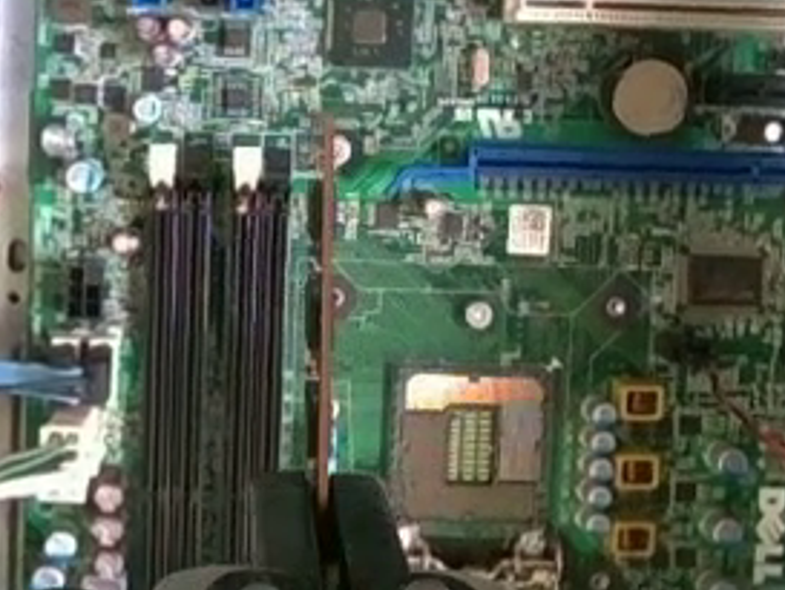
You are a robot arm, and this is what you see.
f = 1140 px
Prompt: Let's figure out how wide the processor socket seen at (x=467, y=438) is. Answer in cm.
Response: 4.2 cm, roughly.

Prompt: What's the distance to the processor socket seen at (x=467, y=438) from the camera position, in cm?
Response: Roughly 30.6 cm.

